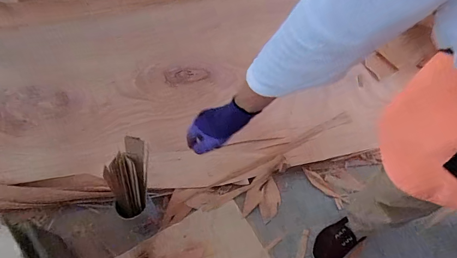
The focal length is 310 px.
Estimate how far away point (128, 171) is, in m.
0.791
